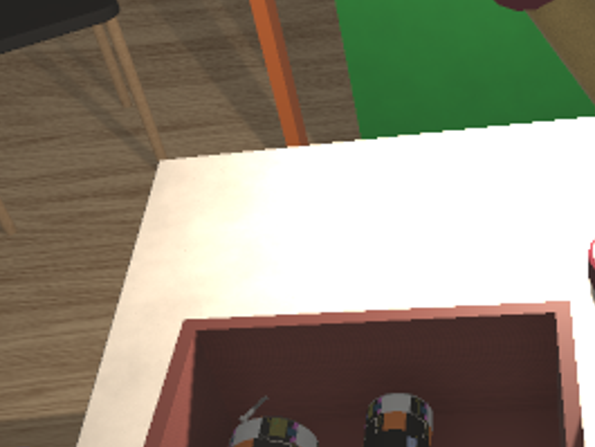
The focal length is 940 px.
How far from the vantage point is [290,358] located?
2.490 feet

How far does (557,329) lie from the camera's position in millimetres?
673

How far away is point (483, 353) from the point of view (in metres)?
0.73

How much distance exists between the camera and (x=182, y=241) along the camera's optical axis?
1.03 meters

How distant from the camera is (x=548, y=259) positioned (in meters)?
0.90

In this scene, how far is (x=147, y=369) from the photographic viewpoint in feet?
2.95

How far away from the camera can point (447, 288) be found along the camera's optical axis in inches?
35.42

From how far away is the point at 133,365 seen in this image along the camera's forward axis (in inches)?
35.77

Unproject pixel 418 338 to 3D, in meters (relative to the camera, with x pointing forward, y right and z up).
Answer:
(0.724, 0.094, -0.089)

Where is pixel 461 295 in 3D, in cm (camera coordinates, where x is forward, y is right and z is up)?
(88.9, 15.6, -6.9)

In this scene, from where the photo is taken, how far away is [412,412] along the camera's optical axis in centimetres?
72.9
